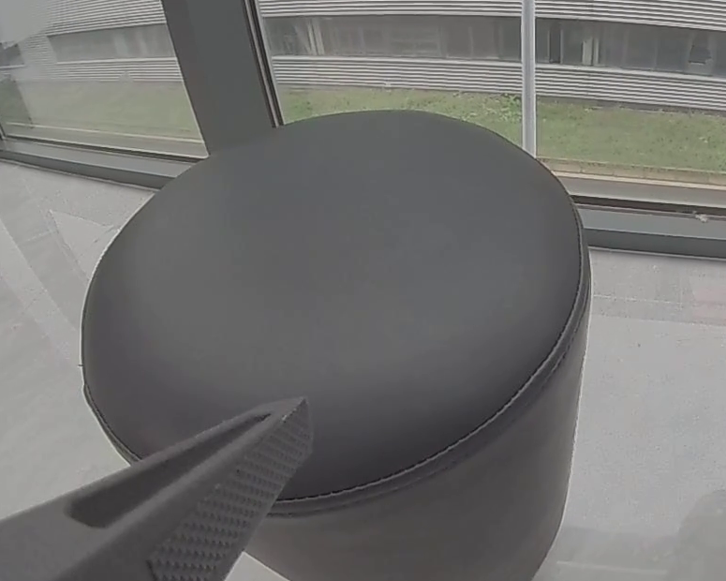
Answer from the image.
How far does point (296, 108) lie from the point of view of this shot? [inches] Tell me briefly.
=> Point (296, 108) sits about 40.1 inches away.
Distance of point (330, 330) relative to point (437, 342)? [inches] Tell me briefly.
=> approx 2.0 inches
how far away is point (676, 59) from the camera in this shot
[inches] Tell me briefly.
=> Its depth is about 23.6 inches.
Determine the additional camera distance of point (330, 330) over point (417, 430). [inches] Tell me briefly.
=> My estimate is 1.4 inches.
